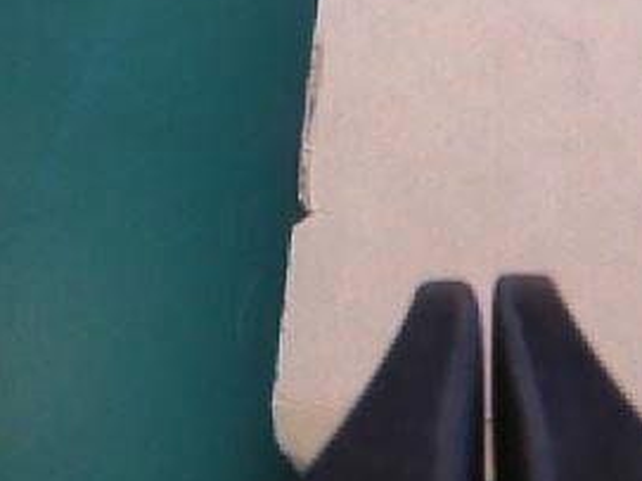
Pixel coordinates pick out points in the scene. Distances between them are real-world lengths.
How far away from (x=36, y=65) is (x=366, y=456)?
31.9cm

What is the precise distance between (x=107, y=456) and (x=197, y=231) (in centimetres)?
6.5

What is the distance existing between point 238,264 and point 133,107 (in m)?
0.070

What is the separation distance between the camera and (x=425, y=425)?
0.090 m

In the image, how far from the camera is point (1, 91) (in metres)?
0.379

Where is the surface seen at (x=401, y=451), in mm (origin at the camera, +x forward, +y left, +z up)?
(87, -6, -15)

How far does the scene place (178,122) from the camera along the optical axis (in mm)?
360

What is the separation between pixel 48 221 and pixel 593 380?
269mm

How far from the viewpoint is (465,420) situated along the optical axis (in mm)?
93

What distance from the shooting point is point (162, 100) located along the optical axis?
14.43 inches

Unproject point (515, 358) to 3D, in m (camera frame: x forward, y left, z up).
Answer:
(0.099, -0.016, -0.010)

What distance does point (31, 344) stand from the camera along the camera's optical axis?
32.3 cm

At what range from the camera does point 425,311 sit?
109mm

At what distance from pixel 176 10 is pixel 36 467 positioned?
0.508 feet

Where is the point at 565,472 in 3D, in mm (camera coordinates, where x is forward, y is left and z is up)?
(83, -17, -16)

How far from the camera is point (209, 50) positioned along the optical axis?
14.79 inches

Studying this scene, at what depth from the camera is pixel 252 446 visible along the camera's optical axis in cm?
29.6
